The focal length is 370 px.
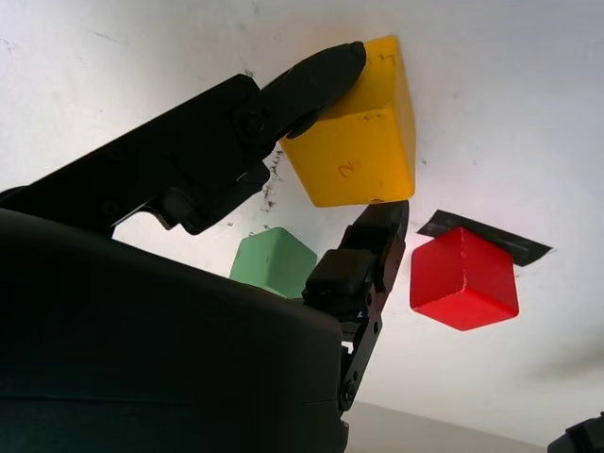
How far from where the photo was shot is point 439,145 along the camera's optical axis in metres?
0.193

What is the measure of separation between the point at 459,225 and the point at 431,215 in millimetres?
20

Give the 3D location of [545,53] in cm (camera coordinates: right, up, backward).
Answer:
(9.4, 7.0, -14.7)

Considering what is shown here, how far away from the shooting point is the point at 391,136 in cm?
13.1

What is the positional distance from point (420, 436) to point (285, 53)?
0.807 meters

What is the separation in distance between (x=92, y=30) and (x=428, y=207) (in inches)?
8.04

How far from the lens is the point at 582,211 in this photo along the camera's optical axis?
8.40 inches

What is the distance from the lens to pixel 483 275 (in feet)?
0.748

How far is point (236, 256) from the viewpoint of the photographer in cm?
29.7

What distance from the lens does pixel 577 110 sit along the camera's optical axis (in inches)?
6.48

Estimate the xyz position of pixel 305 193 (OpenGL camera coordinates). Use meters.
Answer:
(-0.003, 0.022, -0.244)

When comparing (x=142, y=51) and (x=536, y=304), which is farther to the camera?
(x=536, y=304)

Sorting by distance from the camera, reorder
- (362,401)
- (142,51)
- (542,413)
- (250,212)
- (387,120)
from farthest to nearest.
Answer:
(362,401), (542,413), (250,212), (142,51), (387,120)

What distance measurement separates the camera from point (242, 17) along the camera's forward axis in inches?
6.21

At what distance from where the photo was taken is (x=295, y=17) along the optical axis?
0.504 feet

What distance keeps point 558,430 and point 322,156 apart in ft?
2.552

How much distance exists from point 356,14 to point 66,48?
14.7 centimetres

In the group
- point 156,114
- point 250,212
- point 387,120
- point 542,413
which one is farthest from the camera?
point 542,413

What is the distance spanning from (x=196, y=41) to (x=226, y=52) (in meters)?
0.014

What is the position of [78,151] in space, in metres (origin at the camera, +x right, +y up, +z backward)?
(-0.157, 0.052, -0.250)

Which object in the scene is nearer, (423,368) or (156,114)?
(156,114)

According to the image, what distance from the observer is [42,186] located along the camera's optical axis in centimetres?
6.5

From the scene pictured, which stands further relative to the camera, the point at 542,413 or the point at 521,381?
the point at 542,413
